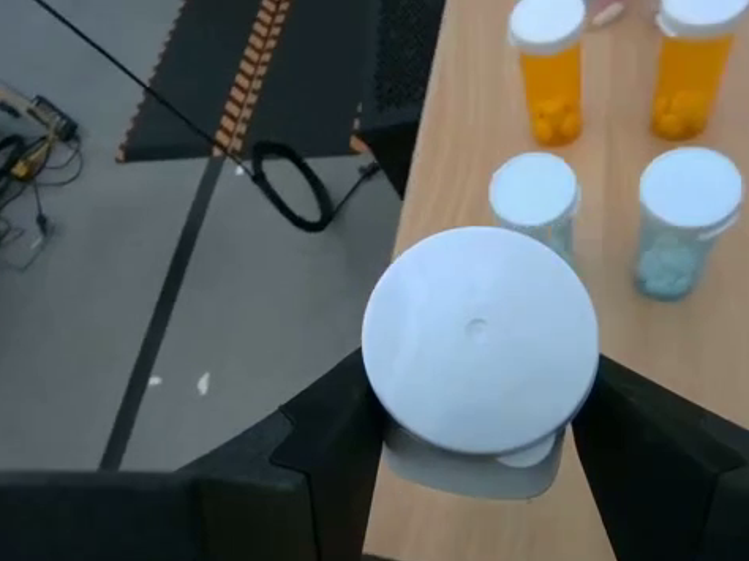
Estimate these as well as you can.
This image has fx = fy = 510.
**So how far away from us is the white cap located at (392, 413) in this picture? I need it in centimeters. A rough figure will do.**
8 cm.

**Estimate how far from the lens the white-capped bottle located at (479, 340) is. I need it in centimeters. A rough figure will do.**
8 cm.

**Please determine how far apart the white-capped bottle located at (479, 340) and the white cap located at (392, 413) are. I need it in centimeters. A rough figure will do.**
2 cm.

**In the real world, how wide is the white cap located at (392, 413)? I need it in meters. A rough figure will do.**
0.04 m.

